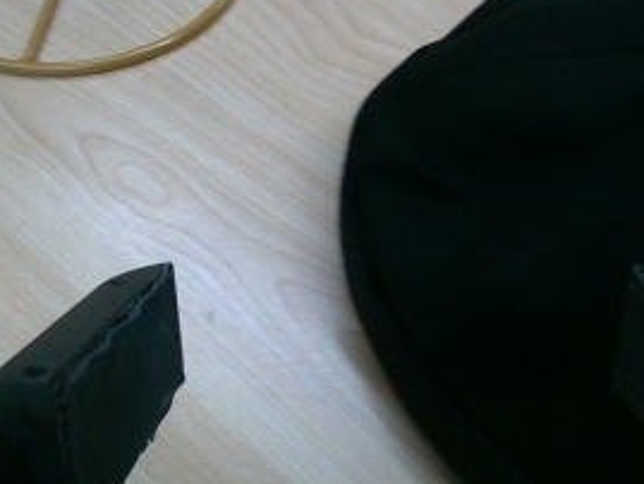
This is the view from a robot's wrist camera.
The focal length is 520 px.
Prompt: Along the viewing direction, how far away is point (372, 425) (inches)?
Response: 6.5

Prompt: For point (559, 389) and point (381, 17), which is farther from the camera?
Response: point (381, 17)

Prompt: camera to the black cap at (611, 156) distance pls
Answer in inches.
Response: 4.8

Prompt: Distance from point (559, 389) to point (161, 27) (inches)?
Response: 8.4

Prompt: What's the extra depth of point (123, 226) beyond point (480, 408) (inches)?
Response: 2.2

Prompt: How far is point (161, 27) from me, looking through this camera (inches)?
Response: 9.3

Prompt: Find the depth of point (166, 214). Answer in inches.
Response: 7.7

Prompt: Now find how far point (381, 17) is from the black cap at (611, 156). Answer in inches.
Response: 6.2

